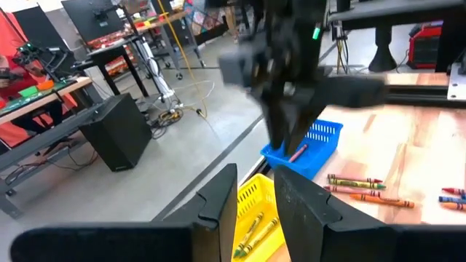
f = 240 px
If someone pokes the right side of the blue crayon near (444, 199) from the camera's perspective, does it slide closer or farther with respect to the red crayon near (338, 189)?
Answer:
Closer.
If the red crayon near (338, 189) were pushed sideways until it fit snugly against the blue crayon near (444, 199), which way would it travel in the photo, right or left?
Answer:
Right.
